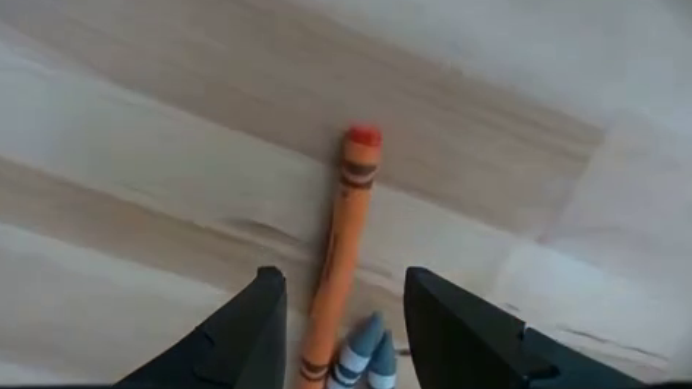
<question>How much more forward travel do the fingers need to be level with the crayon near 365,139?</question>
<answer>0.018 metres</answer>
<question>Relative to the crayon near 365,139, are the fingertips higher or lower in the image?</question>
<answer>lower</answer>
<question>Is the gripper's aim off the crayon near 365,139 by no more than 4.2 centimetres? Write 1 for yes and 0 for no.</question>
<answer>1</answer>
